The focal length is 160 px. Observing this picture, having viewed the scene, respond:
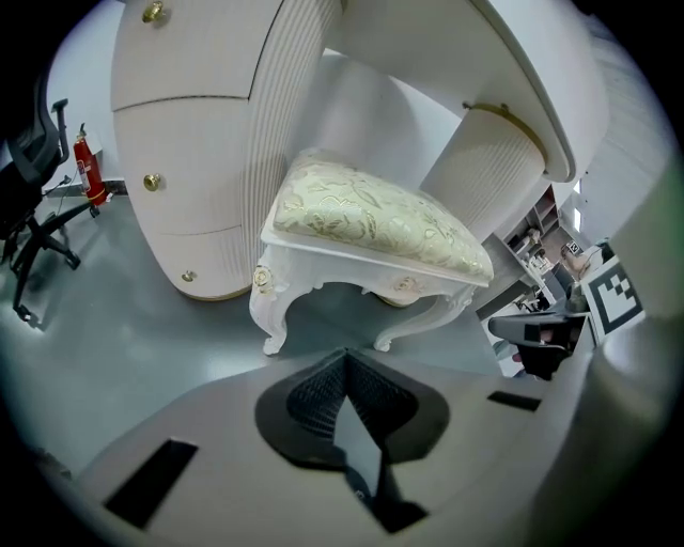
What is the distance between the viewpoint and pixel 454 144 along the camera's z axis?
315 millimetres

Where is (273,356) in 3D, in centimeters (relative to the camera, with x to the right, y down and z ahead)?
(-18.2, 22.1, 37.5)

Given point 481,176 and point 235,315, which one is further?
point 235,315

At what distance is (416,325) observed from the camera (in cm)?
36.0

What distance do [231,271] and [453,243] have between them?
424 mm

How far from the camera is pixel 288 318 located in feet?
1.502

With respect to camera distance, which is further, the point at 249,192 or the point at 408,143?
the point at 408,143

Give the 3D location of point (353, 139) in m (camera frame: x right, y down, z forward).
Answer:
(0.042, -0.527, 0.530)

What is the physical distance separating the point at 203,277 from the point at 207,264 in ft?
0.152

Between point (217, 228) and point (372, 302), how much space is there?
56.1 centimetres

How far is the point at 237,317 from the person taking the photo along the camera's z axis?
391 millimetres

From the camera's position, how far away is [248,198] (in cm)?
24.4

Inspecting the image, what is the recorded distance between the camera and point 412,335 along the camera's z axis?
1.990 feet

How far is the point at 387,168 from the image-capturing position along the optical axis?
0.633 metres

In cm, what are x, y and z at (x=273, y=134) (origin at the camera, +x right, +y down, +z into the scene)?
(-10.9, -21.7, 19.5)

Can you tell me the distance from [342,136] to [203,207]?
0.579 m

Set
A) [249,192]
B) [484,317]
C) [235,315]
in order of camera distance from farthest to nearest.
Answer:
1. [484,317]
2. [235,315]
3. [249,192]

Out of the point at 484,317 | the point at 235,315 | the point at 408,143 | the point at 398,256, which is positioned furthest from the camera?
the point at 484,317

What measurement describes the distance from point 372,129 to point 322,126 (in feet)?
0.643

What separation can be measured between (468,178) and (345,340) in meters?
0.576

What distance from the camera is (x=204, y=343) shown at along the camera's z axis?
0.317 meters

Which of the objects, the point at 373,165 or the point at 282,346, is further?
the point at 373,165

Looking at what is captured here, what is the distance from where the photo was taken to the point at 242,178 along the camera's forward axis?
0.687 feet
